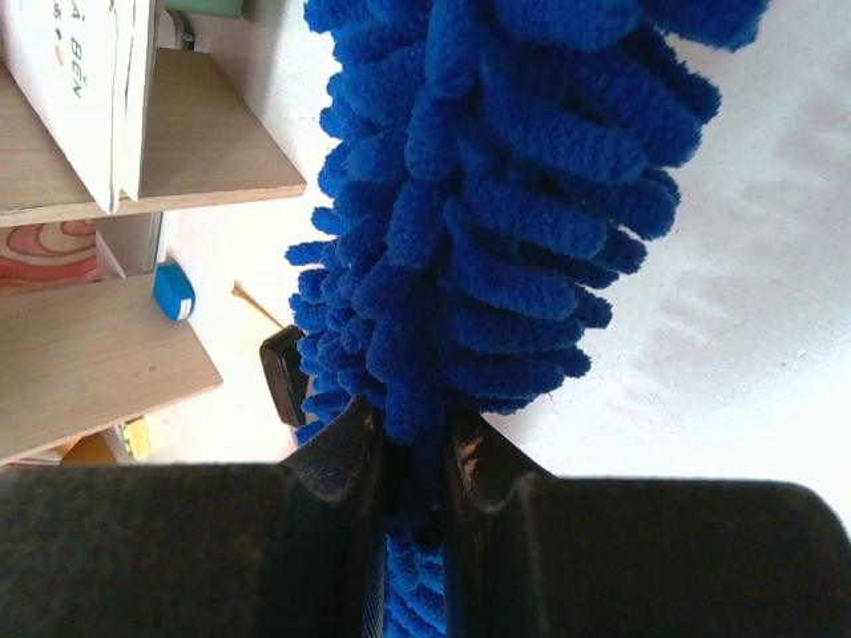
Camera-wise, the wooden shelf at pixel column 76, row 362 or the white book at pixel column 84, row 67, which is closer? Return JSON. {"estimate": "white book"}
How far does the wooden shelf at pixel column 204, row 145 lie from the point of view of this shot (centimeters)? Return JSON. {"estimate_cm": 32.6}
